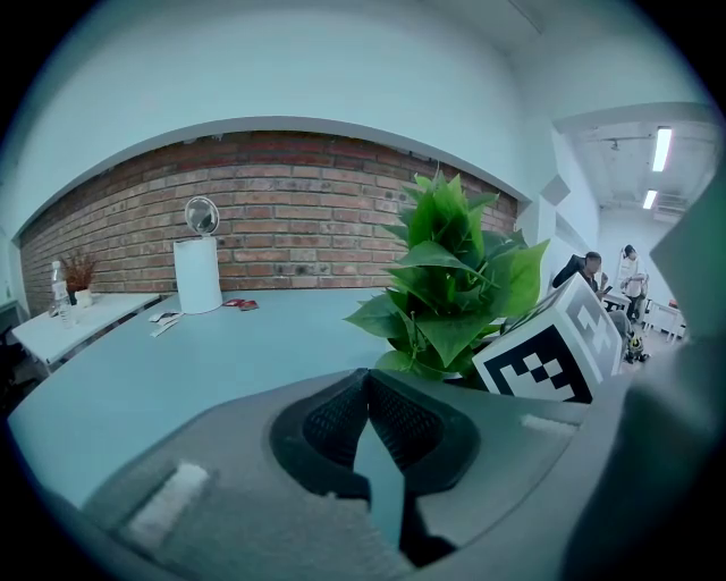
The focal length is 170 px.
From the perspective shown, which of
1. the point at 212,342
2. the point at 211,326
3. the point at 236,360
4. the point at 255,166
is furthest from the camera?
the point at 255,166

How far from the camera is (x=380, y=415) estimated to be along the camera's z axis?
0.290 ft

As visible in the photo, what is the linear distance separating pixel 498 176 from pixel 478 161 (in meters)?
0.192

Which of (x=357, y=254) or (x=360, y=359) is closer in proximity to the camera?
(x=360, y=359)

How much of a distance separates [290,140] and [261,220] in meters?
0.355

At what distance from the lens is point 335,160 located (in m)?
0.609

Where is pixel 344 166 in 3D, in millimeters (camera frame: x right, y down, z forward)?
(-88, -507, 626)

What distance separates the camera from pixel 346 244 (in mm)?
713

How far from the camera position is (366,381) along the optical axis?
3.89 inches

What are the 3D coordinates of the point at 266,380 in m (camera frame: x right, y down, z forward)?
(-0.148, 0.139, 0.215)

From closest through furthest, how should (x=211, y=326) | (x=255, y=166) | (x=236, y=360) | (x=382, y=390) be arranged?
1. (x=382, y=390)
2. (x=236, y=360)
3. (x=211, y=326)
4. (x=255, y=166)

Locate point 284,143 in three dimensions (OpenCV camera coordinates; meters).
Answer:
(-0.326, -0.579, 0.530)

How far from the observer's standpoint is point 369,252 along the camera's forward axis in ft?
2.468

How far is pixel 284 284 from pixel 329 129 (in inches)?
25.41

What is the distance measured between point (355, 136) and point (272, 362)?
0.812 metres

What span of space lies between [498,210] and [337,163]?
3.539 feet

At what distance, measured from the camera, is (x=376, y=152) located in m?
0.644

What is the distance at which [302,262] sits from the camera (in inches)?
26.61

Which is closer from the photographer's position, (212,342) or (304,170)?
(212,342)

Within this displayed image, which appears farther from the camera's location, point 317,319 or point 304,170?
point 304,170

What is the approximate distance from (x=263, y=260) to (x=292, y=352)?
19.30 inches

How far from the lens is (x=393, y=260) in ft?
2.609

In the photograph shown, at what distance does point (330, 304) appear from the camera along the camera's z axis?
0.543 metres
